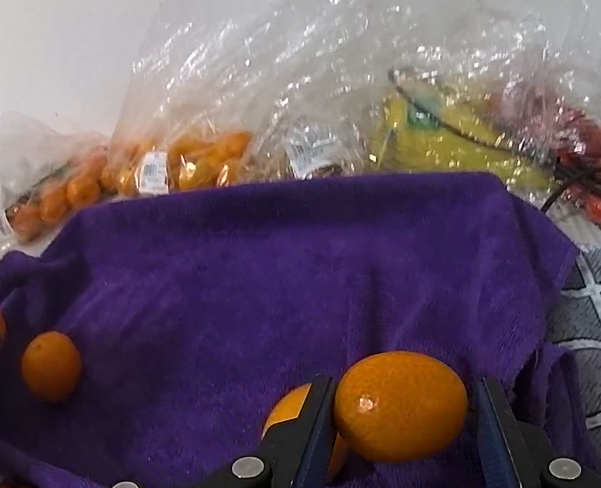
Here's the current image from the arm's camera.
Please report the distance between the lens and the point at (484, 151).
Close to 10.1 inches.
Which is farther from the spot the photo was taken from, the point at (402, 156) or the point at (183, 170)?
Farther: the point at (183, 170)
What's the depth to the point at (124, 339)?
I'd say 9.3 inches.
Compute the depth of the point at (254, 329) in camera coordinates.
It's 8.6 inches away.
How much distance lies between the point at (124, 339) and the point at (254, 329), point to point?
Straight line: 3.5 inches.
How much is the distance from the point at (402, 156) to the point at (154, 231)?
Around 7.4 inches, point to point.
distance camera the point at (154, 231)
Around 12.0 inches.
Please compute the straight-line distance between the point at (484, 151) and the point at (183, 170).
Best guess: 9.3 inches.
